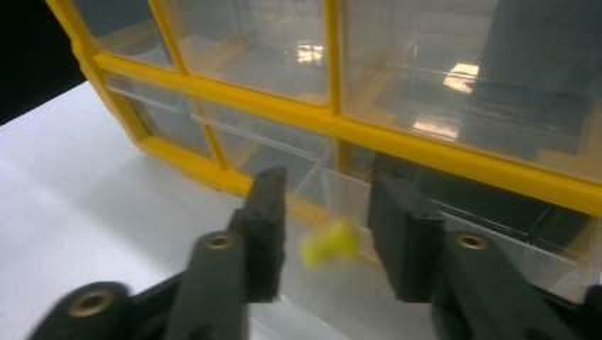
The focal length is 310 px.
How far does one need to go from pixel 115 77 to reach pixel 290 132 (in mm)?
191

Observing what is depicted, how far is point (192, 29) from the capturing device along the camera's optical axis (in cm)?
18.8

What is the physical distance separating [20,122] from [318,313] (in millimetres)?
509

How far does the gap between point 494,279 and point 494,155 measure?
9.1 centimetres

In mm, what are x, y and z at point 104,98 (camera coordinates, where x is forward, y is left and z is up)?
(302, 193, 70)

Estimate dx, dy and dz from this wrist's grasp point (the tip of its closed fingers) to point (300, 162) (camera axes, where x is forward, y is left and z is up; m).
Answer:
(0.107, 0.009, 0.012)

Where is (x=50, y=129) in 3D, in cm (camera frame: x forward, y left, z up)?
(42.1, 34.4, 5.5)

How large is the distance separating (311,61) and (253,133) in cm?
6.7

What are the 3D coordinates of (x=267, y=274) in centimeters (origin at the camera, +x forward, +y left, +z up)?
(7.6, 0.8, -2.6)

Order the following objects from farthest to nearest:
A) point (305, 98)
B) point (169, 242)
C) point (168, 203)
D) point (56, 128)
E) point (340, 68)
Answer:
point (56, 128) > point (168, 203) > point (169, 242) > point (305, 98) > point (340, 68)

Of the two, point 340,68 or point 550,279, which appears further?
point 340,68

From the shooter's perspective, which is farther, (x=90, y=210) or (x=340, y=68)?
(x=90, y=210)

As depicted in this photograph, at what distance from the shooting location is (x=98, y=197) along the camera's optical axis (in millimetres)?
316

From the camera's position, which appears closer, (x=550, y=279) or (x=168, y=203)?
(x=550, y=279)

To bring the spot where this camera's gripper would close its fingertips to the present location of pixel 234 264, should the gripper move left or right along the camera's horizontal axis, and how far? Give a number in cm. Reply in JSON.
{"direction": "left", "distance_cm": 2.2}

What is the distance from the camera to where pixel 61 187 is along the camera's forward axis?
0.335 meters

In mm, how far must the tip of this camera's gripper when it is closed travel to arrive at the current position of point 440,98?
65

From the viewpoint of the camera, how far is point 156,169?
1.103 ft

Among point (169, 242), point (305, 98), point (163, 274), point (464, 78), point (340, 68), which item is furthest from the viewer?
point (169, 242)

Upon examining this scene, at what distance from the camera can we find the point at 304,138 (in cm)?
18.3

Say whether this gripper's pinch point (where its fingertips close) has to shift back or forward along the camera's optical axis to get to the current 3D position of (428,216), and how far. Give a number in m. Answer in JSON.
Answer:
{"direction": "back", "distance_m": 0.044}

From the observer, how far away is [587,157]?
0.361 ft

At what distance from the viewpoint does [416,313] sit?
202 mm

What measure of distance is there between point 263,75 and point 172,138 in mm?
174

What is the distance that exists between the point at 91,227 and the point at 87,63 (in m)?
0.151

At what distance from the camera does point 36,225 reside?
0.299m

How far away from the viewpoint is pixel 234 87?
0.200 meters
